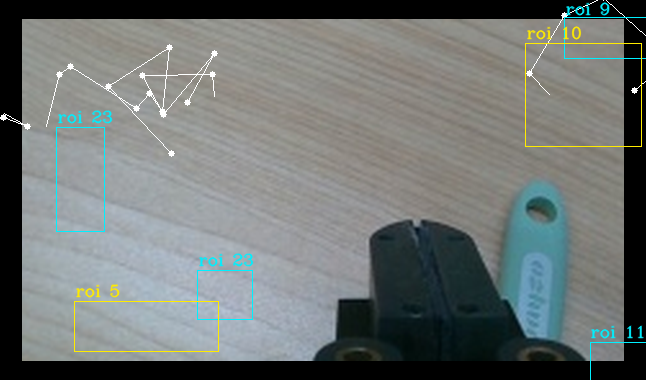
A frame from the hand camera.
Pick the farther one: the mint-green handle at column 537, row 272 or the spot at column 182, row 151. The spot at column 182, row 151.
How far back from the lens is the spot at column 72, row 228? 0.15 metres.
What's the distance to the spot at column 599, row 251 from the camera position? 0.13 metres.
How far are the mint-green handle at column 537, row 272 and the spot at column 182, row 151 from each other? 0.10 metres.
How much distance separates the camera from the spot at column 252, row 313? 0.13 metres.
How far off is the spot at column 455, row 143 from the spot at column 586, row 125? 0.04 metres.
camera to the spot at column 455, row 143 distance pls 0.15 metres.
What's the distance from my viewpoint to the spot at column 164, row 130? 0.16 metres.
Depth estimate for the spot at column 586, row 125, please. 0.15 metres.
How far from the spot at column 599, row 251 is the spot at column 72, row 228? 0.13 metres.
